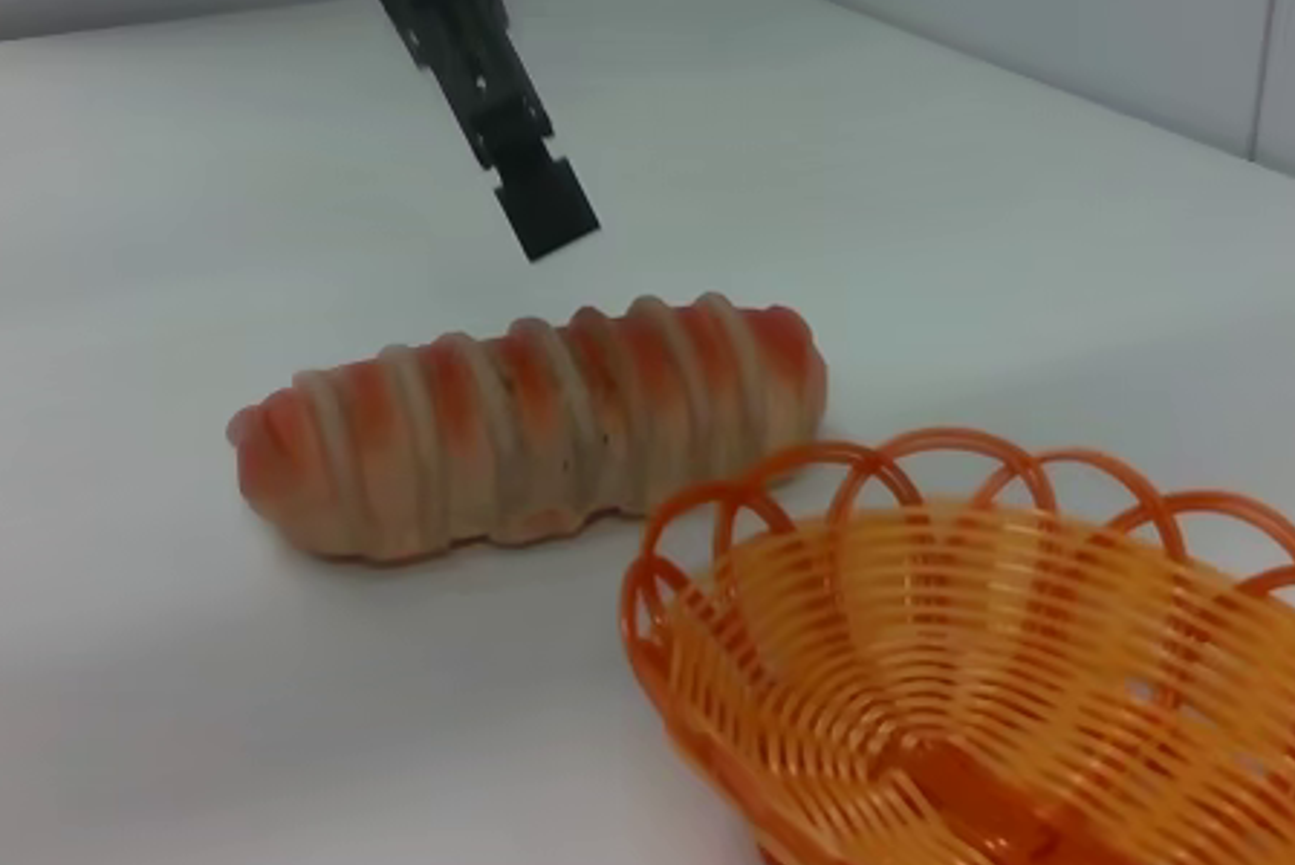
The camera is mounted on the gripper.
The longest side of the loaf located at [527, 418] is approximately 5.7 inches.
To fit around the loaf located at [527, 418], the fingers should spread 2.1 inches.
